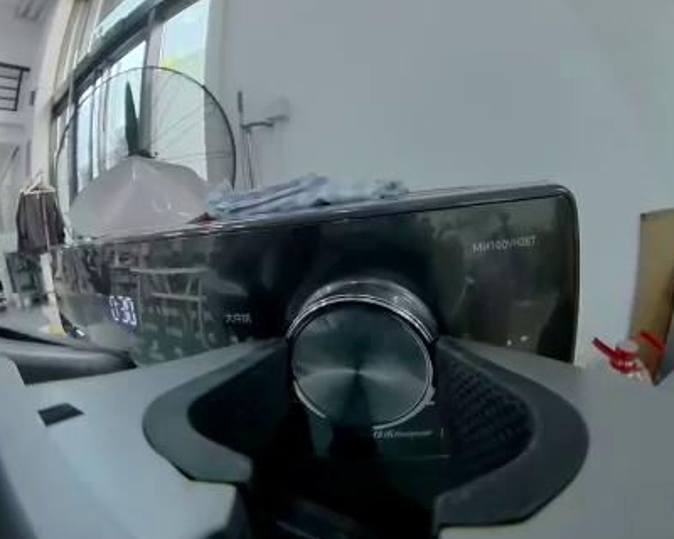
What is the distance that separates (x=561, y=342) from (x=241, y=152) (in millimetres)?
1040

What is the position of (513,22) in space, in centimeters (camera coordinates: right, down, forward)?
(59.6, -81.9, 48.9)

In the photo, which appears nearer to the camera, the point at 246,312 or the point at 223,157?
the point at 246,312

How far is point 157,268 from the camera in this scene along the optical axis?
0.475 ft

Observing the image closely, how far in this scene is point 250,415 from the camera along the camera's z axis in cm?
7.9

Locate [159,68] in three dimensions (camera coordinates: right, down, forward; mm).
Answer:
(-1236, -1237, 1198)

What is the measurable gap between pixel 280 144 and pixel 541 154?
933 millimetres

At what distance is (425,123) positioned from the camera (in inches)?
27.78

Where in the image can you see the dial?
[361, 356]

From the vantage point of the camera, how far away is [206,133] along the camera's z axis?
34.94 inches

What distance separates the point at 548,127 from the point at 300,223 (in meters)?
0.952

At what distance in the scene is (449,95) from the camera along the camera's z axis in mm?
652

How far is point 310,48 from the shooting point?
0.723 metres

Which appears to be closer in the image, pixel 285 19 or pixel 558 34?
pixel 558 34

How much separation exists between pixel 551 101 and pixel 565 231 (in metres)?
0.924

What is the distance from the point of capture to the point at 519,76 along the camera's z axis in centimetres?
55.7

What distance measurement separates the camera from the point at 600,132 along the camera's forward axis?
1.715ft

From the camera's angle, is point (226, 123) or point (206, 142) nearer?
point (226, 123)
